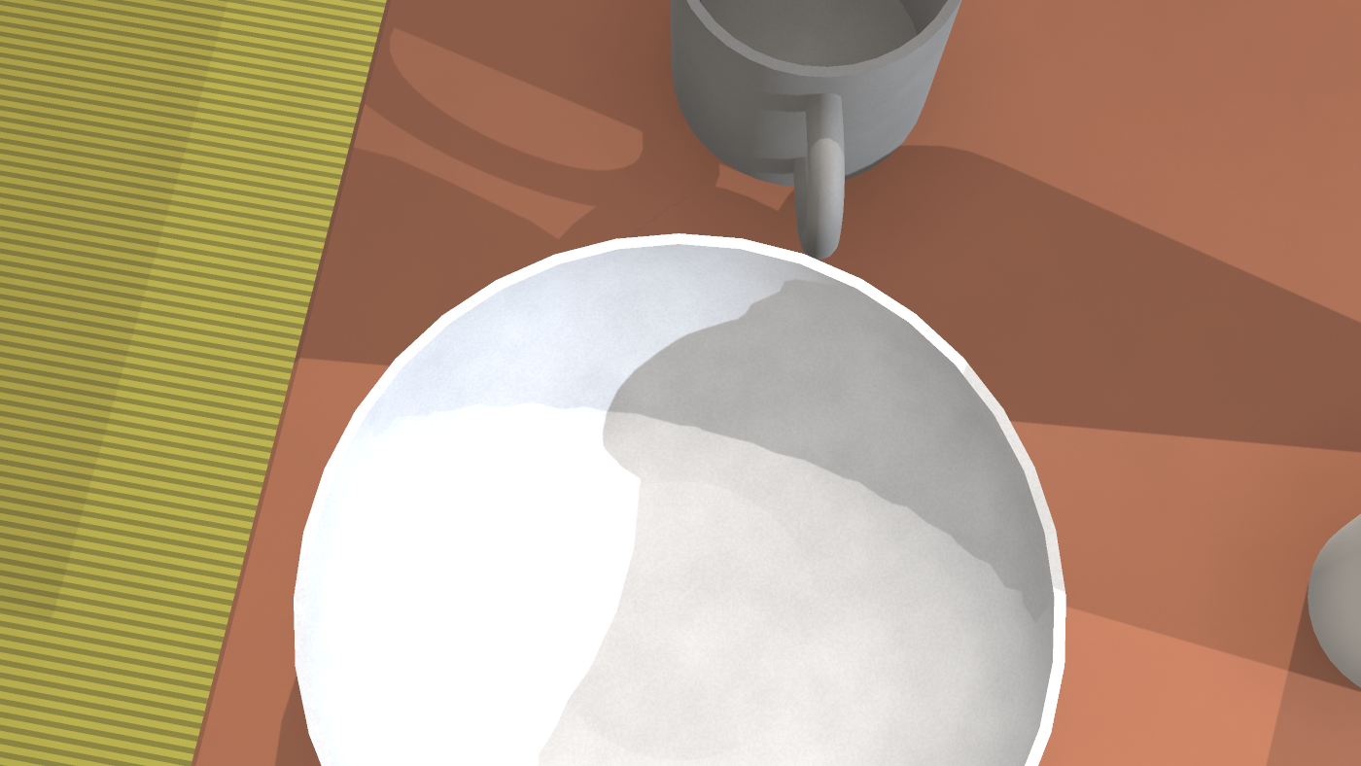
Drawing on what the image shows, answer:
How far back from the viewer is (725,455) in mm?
442

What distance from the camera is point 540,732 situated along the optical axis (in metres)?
0.422

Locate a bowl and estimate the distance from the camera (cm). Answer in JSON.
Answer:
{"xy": [680, 532], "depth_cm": 43.8}

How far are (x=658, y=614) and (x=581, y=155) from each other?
145 millimetres

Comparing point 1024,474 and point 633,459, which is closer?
point 1024,474

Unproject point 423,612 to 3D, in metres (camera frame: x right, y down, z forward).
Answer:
(-0.071, 0.064, 0.420)

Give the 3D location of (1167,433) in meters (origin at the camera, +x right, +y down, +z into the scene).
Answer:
(0.144, 0.015, 0.449)

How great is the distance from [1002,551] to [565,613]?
0.124 meters

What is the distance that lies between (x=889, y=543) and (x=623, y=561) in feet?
0.249

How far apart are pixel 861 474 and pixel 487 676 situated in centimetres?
12.0

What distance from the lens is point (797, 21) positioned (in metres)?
0.478

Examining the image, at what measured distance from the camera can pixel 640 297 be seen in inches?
16.78

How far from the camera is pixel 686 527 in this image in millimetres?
438

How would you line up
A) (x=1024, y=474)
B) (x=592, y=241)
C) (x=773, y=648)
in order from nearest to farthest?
(x=1024, y=474) → (x=773, y=648) → (x=592, y=241)

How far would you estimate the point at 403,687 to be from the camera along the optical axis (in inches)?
16.15

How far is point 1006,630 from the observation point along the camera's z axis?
0.403 meters

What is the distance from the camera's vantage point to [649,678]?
0.427 m

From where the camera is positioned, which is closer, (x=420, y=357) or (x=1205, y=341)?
(x=420, y=357)
